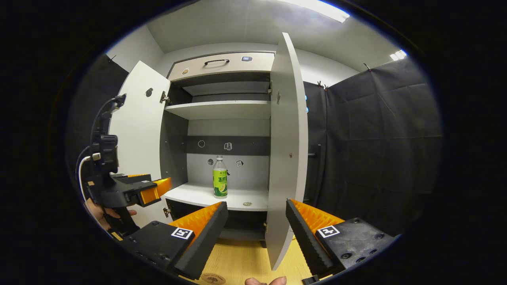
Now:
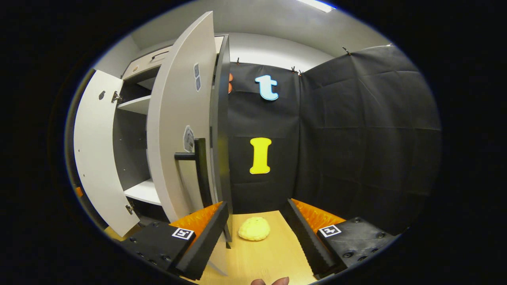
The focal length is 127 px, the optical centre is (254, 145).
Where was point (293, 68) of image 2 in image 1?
[319, 82]
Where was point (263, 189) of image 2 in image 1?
hidden
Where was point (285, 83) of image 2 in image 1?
[313, 98]
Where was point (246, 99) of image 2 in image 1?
hidden
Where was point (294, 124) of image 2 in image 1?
[322, 136]
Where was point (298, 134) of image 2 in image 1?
[325, 145]
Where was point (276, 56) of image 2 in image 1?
[303, 70]
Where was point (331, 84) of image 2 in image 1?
[355, 99]
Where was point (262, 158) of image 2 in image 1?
hidden
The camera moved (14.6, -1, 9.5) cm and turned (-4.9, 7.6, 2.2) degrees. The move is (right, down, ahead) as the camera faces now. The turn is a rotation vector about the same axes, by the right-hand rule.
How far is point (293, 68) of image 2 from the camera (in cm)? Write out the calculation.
Match in image 1: (319, 82)
Lens distortion: too large to triangulate
Estimated depth ≈ 107.8 cm
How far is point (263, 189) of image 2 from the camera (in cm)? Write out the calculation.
Match in image 1: hidden, so can't triangulate
Estimated depth ≈ 105.1 cm
